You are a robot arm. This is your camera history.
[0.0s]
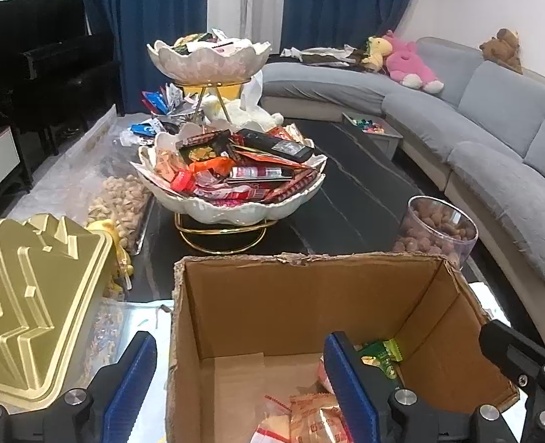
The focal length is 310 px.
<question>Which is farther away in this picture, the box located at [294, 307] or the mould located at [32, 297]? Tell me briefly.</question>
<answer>I think the box.</answer>
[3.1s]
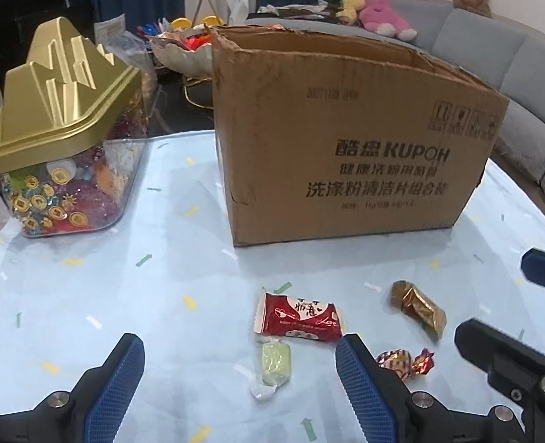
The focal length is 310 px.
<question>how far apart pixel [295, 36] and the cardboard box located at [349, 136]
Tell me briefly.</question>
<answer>About 6.0 inches.</answer>
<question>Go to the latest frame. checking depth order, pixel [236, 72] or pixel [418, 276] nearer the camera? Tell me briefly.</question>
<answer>That would be pixel [236, 72].</answer>
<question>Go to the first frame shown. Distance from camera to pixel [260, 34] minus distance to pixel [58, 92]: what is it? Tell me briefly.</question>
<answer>31.7 inches behind.</answer>
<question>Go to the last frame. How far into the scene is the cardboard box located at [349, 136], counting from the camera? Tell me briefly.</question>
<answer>It's roughly 7.7 inches from the lens.</answer>
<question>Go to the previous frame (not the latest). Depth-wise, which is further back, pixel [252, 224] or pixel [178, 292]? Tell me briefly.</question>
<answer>Pixel [252, 224] is further.</answer>
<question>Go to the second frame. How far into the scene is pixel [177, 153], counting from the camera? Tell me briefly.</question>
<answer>Approximately 14.0 inches.</answer>
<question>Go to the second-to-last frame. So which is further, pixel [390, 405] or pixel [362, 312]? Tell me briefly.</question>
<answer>I think pixel [362, 312].</answer>
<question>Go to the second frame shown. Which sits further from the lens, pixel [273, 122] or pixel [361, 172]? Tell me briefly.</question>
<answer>That would be pixel [361, 172].</answer>
